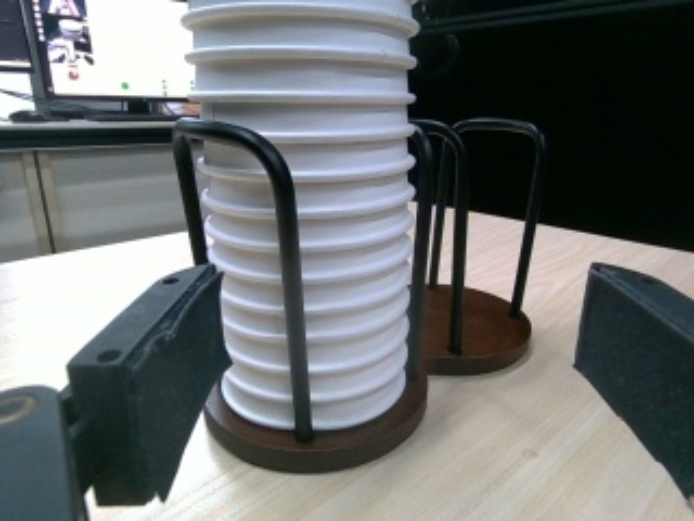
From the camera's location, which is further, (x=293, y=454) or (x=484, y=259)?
(x=484, y=259)

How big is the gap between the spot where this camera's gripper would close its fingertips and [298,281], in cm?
5.2

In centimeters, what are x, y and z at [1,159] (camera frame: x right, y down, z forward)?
(-90.6, -26.4, 123.8)

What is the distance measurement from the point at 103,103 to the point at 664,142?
1.749 meters

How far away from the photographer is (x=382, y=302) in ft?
0.606

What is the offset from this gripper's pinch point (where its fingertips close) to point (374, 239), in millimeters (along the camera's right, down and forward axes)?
(-1, -15, 59)

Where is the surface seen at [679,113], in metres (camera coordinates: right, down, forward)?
(0.464, -0.204, 0.644)

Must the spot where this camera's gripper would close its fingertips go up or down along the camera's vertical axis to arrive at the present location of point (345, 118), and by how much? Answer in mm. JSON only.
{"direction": "up", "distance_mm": 55}

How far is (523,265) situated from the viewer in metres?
0.283

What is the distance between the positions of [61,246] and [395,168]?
4.862ft

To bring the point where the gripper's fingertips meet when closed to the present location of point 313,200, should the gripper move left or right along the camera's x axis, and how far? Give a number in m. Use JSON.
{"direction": "left", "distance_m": 0.023}

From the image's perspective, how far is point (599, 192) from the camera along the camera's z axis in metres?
0.753

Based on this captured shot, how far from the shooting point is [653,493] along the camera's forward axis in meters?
0.174

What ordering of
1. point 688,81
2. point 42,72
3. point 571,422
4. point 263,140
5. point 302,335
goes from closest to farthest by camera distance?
point 263,140, point 302,335, point 571,422, point 688,81, point 42,72

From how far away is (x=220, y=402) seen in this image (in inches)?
8.10

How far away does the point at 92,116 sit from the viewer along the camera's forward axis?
153.8cm

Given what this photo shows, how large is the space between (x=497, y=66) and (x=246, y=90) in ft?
2.956

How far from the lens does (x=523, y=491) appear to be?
17.6cm

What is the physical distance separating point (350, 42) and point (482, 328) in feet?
0.624

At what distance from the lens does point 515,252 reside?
465mm

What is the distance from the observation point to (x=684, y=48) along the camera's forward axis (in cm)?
63.1

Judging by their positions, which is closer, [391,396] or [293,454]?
[293,454]

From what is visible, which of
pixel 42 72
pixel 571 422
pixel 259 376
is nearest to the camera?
pixel 259 376

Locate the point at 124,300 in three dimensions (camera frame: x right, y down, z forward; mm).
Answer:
(-165, 30, 352)

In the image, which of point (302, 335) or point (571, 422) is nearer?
point (302, 335)

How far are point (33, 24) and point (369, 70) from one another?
1.775 metres

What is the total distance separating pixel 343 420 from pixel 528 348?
0.131 metres
